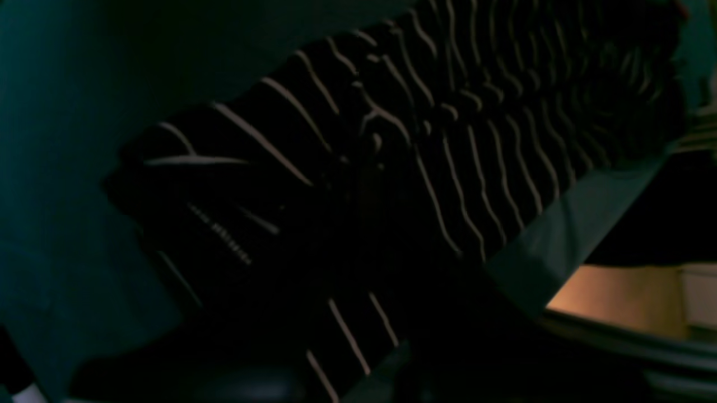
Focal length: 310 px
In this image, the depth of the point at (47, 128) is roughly 5.5 in.
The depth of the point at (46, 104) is 5.4 in.
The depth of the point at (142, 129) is 6.1 in.
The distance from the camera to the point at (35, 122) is 5.4 in.
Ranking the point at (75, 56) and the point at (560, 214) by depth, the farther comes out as the point at (560, 214).
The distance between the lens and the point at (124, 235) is 6.0 in.
